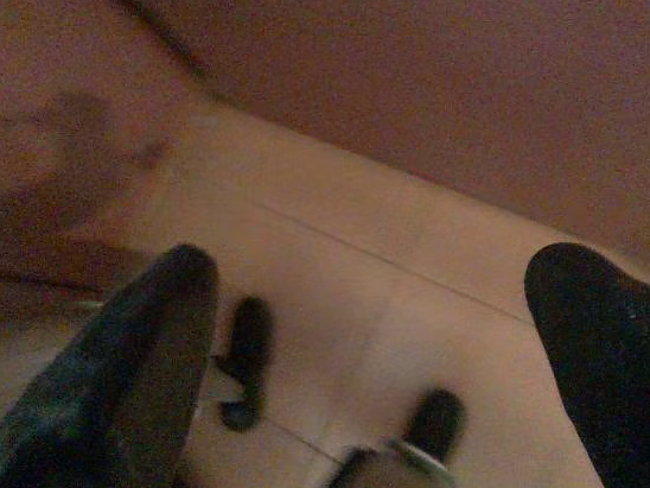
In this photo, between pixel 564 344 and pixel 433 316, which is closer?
pixel 564 344

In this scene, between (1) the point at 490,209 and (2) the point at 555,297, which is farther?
(1) the point at 490,209

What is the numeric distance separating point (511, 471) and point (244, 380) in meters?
0.382

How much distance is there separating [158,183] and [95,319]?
2.657ft

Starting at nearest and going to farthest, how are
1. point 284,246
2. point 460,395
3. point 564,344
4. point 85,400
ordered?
point 85,400
point 564,344
point 460,395
point 284,246

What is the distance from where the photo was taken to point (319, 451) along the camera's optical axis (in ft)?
2.216

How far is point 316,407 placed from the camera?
68.5cm

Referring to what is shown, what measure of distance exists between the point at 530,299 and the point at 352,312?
0.606 metres

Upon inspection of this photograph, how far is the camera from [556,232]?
25.28 inches

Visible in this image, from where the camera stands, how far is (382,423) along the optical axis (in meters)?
0.662

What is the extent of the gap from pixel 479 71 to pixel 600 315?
319 millimetres

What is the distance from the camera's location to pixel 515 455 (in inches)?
24.15

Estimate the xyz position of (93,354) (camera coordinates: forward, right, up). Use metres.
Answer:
(0.066, -0.031, -0.015)

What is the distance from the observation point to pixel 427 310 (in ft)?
2.222

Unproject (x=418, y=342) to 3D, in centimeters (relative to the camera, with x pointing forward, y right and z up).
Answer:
(67.3, 13.0, -13.8)

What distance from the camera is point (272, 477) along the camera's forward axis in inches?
27.08

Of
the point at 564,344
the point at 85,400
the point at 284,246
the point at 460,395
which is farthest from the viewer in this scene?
the point at 284,246

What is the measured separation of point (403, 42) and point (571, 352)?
0.331 metres

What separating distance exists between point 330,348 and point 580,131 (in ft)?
1.478

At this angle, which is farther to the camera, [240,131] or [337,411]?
[240,131]

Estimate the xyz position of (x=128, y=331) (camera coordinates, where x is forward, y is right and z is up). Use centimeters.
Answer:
(6.9, -2.8, -1.2)

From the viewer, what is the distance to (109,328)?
70 millimetres

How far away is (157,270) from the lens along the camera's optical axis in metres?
0.088
